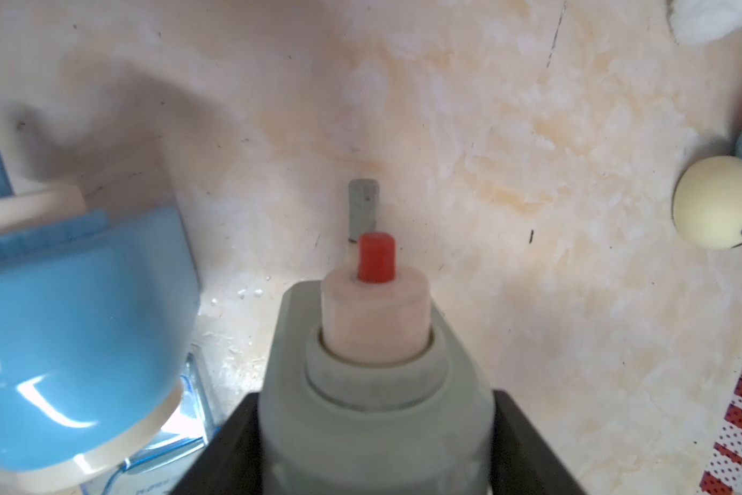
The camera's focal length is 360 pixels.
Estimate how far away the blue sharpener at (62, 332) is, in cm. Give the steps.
Real span ≈ 7.1 cm
Edge pixels: (34, 227), (101, 471)
Span in pixels = √((101 − 34)² + (471 − 227)²) = 253 px
Depth = focal length × real span ÷ span in pixels = 360 × 7.1 ÷ 253 = 10.1 cm
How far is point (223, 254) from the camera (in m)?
0.189
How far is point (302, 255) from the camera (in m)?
0.203
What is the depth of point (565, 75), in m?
0.249
